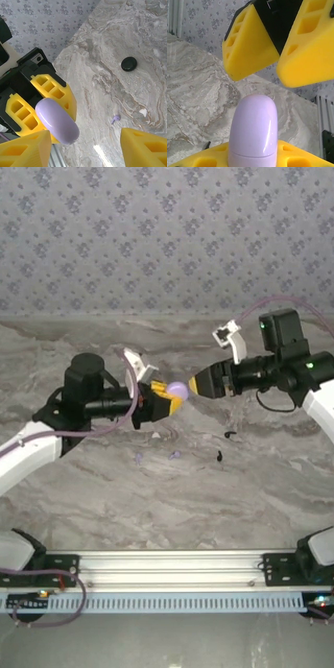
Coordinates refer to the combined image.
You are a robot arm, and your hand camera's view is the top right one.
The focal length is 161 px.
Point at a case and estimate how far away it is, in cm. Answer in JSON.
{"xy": [254, 132], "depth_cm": 6.0}
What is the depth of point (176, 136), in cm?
36.2
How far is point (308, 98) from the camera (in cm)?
74.9
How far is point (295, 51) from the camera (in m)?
0.078
